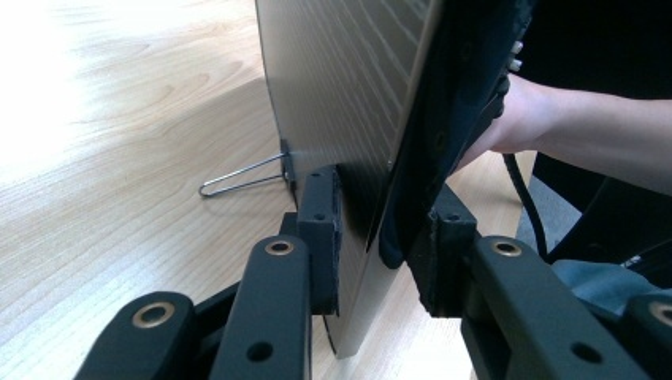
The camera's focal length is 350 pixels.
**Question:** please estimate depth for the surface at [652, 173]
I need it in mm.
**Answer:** approx. 293mm

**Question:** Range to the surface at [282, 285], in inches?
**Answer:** approx. 2.5in

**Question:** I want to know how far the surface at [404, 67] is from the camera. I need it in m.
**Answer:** approx. 0.064m

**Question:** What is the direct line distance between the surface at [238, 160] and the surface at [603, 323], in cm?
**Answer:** approx. 26.9cm

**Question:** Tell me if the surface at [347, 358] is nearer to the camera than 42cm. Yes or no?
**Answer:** yes

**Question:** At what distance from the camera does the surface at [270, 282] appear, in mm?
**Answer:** approx. 64mm

